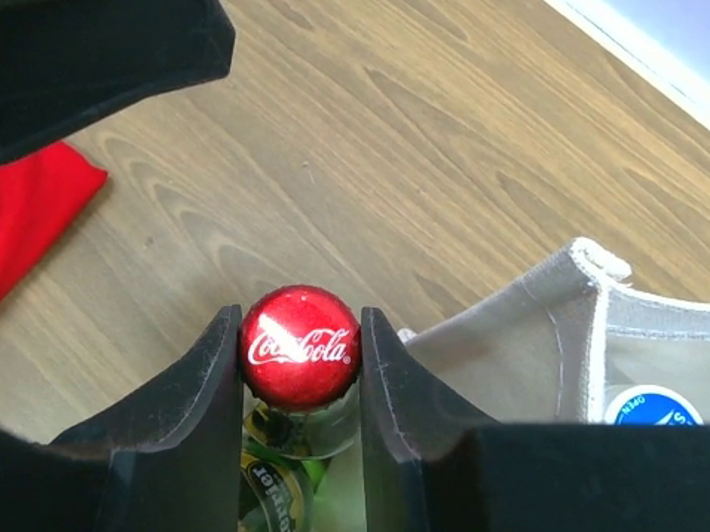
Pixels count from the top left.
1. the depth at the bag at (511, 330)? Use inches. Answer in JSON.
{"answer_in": 6.4}
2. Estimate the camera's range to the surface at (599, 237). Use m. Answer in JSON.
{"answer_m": 0.401}
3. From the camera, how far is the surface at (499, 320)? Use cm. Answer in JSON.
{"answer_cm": 16.6}
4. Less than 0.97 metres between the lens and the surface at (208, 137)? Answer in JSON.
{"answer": true}
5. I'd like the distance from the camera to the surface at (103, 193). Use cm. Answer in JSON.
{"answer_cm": 38.1}
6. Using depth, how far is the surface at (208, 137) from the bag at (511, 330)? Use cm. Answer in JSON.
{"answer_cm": 29.6}
